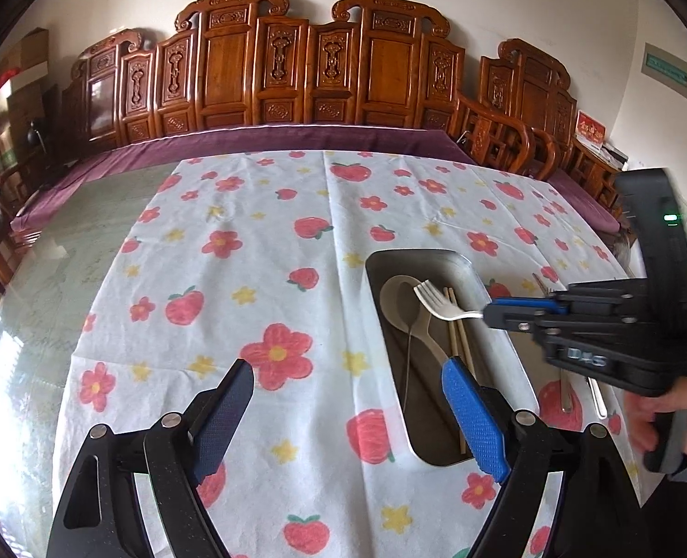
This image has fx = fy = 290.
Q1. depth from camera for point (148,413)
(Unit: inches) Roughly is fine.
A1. 8 inches

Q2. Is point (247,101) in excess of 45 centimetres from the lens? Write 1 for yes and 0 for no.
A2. 1

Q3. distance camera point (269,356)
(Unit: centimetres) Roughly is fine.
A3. 25 centimetres

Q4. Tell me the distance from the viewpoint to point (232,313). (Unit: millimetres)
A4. 283 millimetres

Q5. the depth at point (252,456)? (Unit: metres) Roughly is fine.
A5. 0.19 metres

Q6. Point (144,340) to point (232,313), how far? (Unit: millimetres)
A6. 108 millimetres

